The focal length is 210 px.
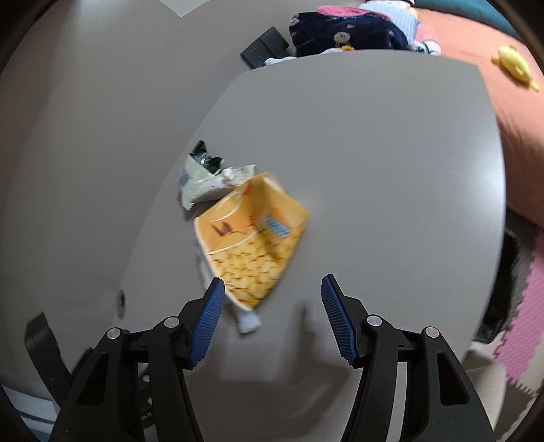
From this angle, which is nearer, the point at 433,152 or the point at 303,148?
the point at 433,152

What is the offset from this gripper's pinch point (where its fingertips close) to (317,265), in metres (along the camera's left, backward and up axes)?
(-0.034, -0.032, 0.008)

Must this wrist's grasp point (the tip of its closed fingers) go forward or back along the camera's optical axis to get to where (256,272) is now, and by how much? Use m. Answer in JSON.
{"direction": "forward", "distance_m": 0.020}

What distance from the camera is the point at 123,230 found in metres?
0.35

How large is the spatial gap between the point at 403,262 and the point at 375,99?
0.18 meters

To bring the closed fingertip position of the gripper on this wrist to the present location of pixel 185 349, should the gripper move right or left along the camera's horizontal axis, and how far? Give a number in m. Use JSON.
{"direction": "left", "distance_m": 0.034}

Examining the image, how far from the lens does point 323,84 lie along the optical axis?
232 mm

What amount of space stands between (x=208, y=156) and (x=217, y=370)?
280 millimetres

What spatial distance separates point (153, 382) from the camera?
0.04 metres

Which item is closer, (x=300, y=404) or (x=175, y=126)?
(x=300, y=404)

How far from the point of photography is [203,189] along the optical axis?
0.749ft

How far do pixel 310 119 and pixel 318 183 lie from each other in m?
0.10

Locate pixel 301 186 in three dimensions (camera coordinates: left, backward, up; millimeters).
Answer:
(-28, -195, 40)

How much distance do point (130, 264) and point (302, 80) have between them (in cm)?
47.1

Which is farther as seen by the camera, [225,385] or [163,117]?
[163,117]

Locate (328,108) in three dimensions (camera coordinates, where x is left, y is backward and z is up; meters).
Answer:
(-0.067, -0.212, 0.142)

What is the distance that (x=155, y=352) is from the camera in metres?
0.06

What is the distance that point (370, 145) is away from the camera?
168mm

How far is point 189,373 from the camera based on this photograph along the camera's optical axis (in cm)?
18.9

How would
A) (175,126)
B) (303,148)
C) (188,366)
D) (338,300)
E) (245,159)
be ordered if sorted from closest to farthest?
(188,366) < (338,300) < (303,148) < (245,159) < (175,126)

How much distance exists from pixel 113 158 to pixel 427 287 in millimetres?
473

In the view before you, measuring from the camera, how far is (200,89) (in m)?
0.36

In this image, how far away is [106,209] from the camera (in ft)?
1.02

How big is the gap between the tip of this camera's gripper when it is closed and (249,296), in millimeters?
27

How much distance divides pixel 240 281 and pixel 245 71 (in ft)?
1.67

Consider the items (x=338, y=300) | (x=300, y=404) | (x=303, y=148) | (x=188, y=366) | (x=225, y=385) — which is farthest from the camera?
(x=303, y=148)

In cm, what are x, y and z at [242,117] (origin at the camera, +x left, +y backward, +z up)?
(4.8, -30.5, 18.1)
